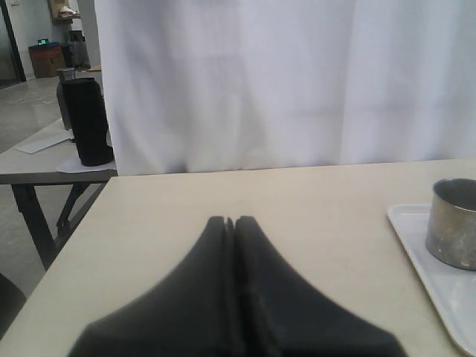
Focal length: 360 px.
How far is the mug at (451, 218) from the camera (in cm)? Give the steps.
True size ≈ 10.1 cm
Opposite edges: (451, 179), (451, 265)
Size in the image = 265 - 179 = 86 px
Depth = focal length × true size / size in the image = 360 × 10.1 / 86 = 42.3 cm
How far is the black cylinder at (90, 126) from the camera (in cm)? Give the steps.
True size ≈ 18.1 cm
Opposite edges: (78, 78), (100, 165)
Size in the image = √((100 - 78)² + (165 - 78)²) = 90 px
Depth = focal length × true size / size in the image = 360 × 18.1 / 90 = 72.4 cm
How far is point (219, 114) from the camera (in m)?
0.638
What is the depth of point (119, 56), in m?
0.590
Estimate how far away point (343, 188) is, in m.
0.604
